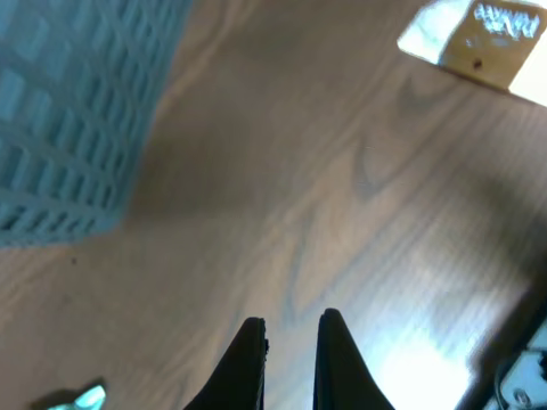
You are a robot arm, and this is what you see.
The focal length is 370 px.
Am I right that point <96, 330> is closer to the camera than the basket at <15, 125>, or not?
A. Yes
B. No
B. No
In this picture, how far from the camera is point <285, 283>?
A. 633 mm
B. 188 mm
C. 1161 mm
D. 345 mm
D. 345 mm
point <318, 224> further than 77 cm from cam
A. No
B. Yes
A. No
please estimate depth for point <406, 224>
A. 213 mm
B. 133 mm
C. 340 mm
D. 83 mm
C. 340 mm
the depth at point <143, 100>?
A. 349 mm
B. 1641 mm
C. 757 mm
A. 349 mm
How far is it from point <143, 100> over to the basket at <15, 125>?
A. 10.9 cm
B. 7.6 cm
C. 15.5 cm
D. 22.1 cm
C. 15.5 cm
